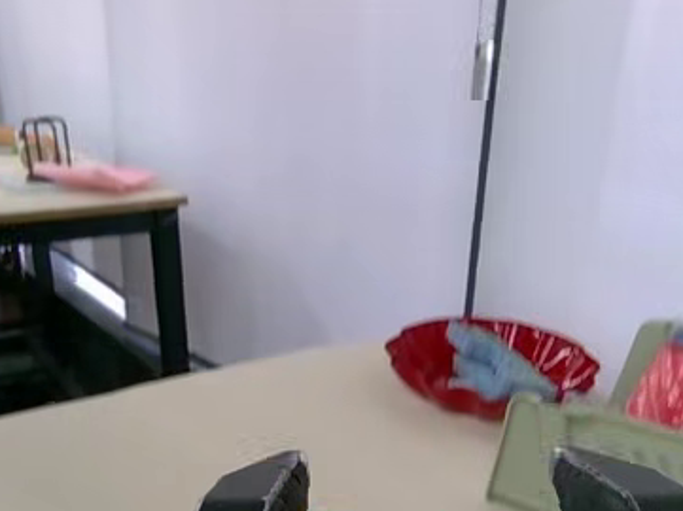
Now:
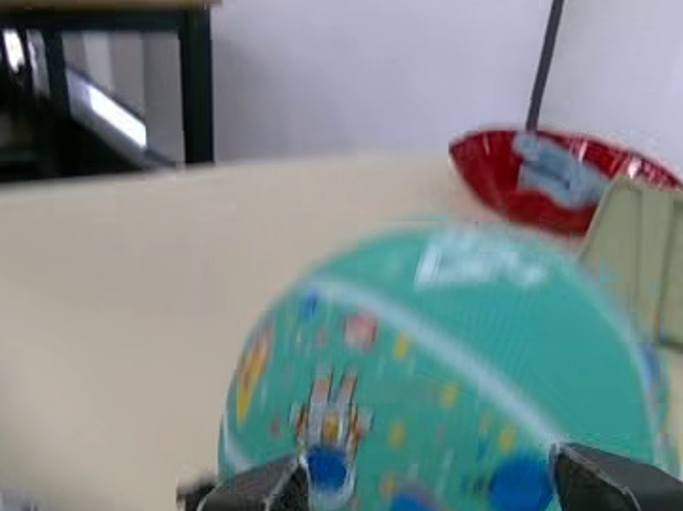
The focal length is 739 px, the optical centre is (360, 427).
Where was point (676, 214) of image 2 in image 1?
[570, 428]
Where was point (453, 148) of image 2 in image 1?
[388, 344]
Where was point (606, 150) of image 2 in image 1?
[531, 333]
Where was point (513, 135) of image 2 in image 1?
[446, 325]
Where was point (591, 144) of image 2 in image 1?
[519, 328]
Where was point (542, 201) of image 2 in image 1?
[469, 395]
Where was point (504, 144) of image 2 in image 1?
[437, 335]
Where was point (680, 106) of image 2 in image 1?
[594, 287]
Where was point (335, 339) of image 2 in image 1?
out of view
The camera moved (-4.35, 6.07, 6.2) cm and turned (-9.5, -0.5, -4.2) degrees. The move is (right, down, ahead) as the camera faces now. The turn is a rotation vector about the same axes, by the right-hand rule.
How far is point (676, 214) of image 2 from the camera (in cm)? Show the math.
In image 1: (570, 428)
Lens distortion: small
Without the rotation = (570, 428) rotated by (9.5, 0.5, 4.2) degrees = (583, 320)
Disparity in y = 320 − 214 = 106 px
Pixels from centre = 320 − 427 = -107 px
Depth = (focal length × move down − pixels from centre × move ahead) ÷ disparity = (739 × 6.07 − (-107) × 6.2) ÷ 106 = (4485.73 − (-663.4)) ÷ 106 = 5149.13 ÷ 106 = 48.6 cm
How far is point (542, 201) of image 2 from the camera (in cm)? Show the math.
In image 1: (469, 395)
Lens distortion: small
Without the rotation = (469, 395) rotated by (9.5, 0.5, 4.2) degrees = (485, 279)
Disparity in y = 279 − 201 = 78 px
Pixels from centre = 279 − 427 = -148 px
Depth = (focal length × move down − pixels from centre × move ahead) ÷ disparity = (739 × 6.07 − (-148) × 6.2) ÷ 78 = (4485.73 − (-917.6)) ÷ 78 = 5403.33 ÷ 78 = 69.3 cm
